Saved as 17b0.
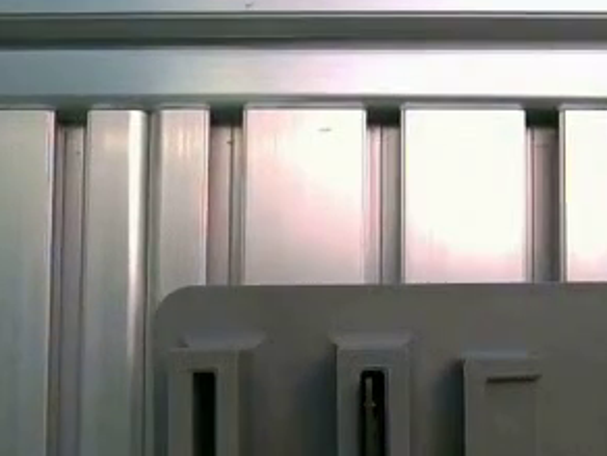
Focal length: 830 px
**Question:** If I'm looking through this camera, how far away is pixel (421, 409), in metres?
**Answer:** 0.192 m

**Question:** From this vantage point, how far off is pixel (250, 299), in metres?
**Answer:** 0.198 m

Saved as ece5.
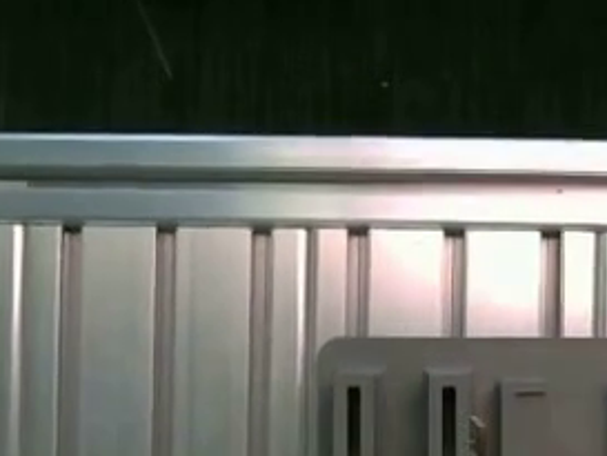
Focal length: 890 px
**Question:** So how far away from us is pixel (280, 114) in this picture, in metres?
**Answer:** 1.228 m

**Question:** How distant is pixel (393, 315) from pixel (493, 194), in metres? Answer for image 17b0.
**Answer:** 0.039 m

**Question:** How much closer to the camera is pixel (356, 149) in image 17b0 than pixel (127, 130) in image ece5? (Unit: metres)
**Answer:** 1.049 m

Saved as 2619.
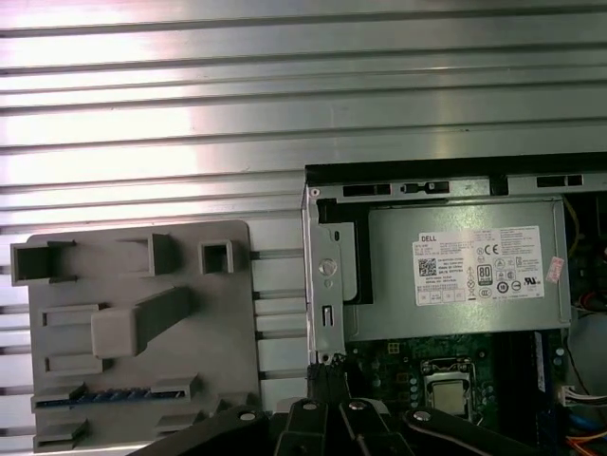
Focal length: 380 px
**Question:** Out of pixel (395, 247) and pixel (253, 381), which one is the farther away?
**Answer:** pixel (253, 381)

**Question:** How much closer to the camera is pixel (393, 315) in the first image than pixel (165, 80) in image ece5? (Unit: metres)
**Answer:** 1.062 m

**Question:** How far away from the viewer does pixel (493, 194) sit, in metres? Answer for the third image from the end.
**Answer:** 0.204 m

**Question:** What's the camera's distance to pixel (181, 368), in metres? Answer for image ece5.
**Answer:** 0.366 m

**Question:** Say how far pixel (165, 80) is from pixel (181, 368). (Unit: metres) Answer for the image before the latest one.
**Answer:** 0.935 m

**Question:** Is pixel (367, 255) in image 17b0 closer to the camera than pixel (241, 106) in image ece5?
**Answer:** yes

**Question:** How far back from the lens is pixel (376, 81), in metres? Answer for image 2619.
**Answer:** 0.383 m

